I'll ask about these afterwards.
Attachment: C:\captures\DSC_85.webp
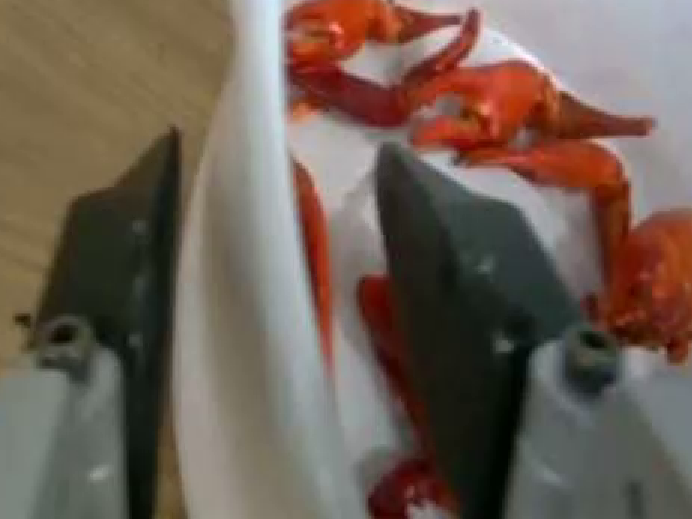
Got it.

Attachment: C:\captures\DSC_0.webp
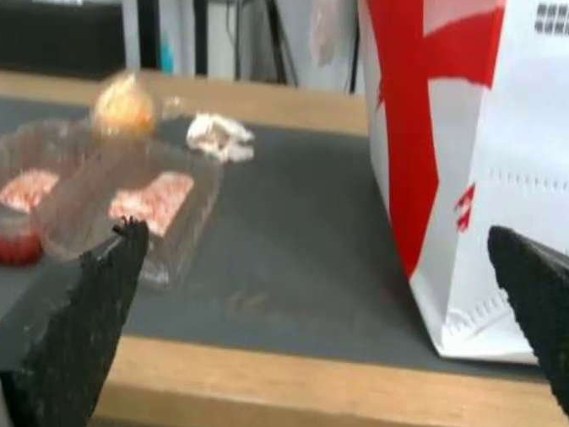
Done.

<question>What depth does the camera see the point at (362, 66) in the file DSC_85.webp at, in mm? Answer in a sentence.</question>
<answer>The point at (362, 66) in the file DSC_85.webp sits about 200 mm away.</answer>
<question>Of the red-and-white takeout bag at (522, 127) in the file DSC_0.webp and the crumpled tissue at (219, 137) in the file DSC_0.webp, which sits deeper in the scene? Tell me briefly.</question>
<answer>the crumpled tissue</answer>
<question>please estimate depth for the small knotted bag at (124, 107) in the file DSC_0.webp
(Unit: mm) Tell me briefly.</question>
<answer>Estimated at 502 mm.</answer>
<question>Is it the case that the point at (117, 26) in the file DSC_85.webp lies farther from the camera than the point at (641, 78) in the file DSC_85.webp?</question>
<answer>no</answer>
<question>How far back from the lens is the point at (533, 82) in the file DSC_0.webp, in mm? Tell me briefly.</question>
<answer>Estimated at 224 mm.</answer>
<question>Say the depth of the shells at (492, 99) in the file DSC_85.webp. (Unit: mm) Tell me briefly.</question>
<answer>Estimated at 205 mm.</answer>
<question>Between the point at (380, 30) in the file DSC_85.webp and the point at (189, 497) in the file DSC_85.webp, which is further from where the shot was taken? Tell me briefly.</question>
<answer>That's the point at (380, 30) in the file DSC_85.webp.</answer>
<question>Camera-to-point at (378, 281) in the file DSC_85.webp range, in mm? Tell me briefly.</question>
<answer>About 182 mm from the camera.</answer>
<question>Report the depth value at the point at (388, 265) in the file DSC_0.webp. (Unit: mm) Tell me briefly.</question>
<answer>I'd estimate 351 mm.</answer>
